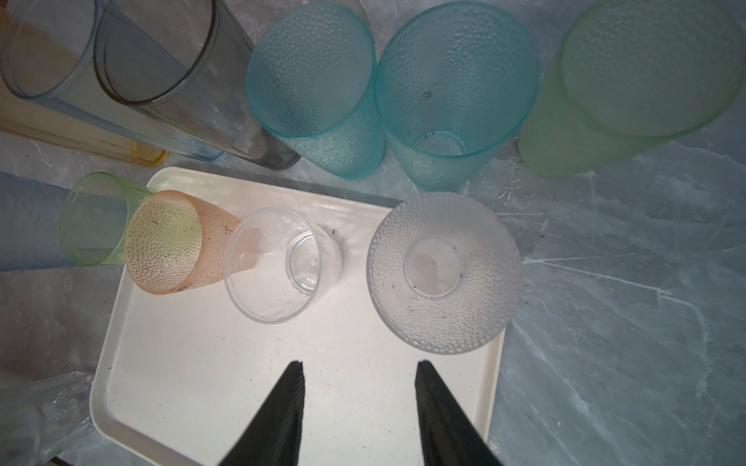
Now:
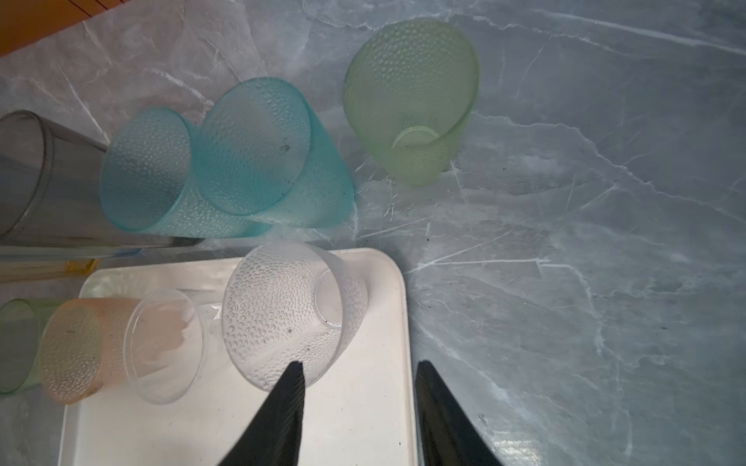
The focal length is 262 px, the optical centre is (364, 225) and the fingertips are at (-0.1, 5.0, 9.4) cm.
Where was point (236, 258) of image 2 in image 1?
[326, 196]
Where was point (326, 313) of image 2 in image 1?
[414, 278]
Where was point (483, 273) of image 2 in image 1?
[595, 286]
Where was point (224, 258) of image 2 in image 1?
[313, 193]
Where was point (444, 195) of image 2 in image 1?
[572, 195]
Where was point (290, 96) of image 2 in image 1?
[489, 35]
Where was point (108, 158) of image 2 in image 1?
[258, 47]
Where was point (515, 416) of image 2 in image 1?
[591, 430]
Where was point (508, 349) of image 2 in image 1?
[601, 366]
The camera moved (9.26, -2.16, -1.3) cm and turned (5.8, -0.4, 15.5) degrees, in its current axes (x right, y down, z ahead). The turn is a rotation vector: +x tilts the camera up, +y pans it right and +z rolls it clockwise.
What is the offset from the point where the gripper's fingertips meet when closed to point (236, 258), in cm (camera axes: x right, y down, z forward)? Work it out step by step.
Match in image 1: (326, 196)
Lens distortion: small
With the camera's turn undone = (326, 196) rotated by (-5.8, 0.4, -15.5) degrees = (325, 233)
Disparity in x = 325 − 236 = 89 px
Pixels from centre = 325 − 364 = -39 px
Depth = (focal length × move right − pixels from centre × move ahead) ÷ disparity = (262 × 9.26 − (-39) × (-1.3)) ÷ 89 = (2426.12 − 50.7) ÷ 89 = 2375.42 ÷ 89 = 26.7 cm
Right of the camera ≈ -13.1 cm
Down from the camera ≈ 3.2 cm
From the fingertips = (right, down, depth) − fingertips = (-13.1, 3.2, 26.7) − (-0.1, 5.0, 9.4) = (-13.0, -1.8, 17.3) cm
Would closing now pinch that exact spot? no
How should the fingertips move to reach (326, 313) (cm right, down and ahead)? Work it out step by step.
Match in image 1: (414, 278)
Lens distortion: small
With the camera's turn undone = (414, 278) rotated by (-5.8, 0.4, -15.5) degrees = (433, 290)
Disparity in x = 433 − 326 = 107 px
Pixels from centre = 433 − 364 = 69 px
Depth = (focal length × move right − pixels from centre × move ahead) ÷ disparity = (262 × 9.26 − 69 × (-1.3)) ÷ 107 = (2426.12 − (-89.7)) ÷ 107 = 2515.82 ÷ 107 = 23.5 cm
Right of the camera ≈ -3.4 cm
Down from the camera ≈ 7.5 cm
From the fingertips = (right, down, depth) − fingertips = (-3.4, 7.5, 23.5) − (-0.1, 5.0, 9.4) = (-3.3, 2.5, 14.1) cm
Would closing now pinch that exact spot? no
